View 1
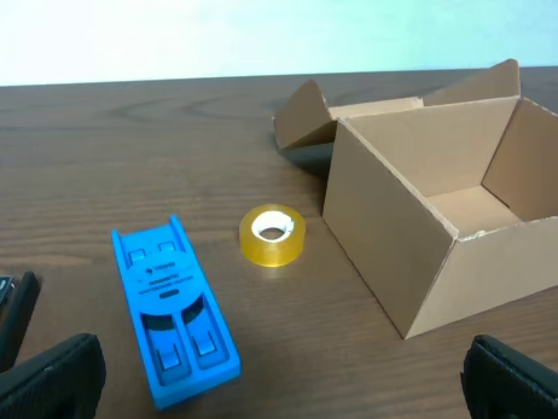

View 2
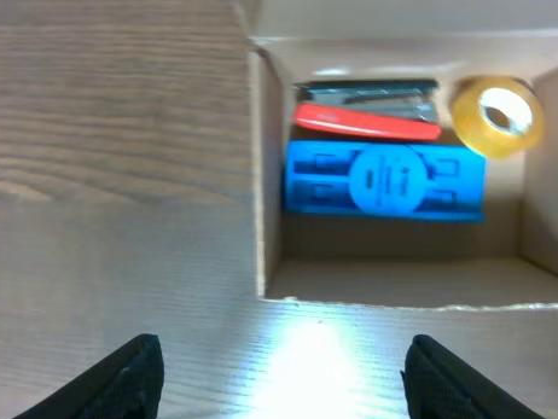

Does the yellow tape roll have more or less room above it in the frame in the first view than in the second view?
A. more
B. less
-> A
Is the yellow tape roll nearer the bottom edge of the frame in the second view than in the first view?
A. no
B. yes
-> A
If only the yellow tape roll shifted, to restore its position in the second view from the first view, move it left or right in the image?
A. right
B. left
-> A
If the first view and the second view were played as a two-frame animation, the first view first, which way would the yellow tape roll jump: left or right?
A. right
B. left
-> A
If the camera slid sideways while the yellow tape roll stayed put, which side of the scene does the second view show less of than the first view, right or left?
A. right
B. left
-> A
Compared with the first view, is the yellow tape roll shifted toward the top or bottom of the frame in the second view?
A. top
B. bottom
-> A
